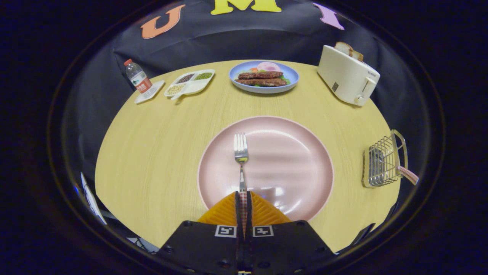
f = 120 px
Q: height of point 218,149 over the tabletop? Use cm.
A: 1.8
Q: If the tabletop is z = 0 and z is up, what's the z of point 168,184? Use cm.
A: 0.0
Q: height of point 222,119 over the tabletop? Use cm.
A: 0.0
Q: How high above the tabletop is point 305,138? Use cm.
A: 1.9
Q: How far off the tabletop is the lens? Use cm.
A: 19.2
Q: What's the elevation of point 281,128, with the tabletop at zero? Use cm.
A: 1.6
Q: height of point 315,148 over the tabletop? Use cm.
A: 1.9
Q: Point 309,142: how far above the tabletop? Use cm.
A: 1.8
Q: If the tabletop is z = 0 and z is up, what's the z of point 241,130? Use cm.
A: 1.9
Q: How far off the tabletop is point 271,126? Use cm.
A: 1.7
